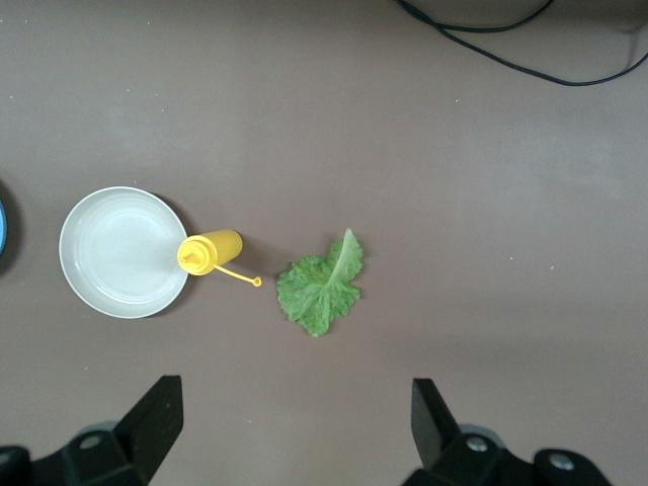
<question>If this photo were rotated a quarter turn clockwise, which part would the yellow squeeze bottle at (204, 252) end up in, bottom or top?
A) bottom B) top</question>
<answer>B</answer>
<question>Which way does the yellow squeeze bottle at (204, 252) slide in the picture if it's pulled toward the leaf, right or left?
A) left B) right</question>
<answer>B</answer>
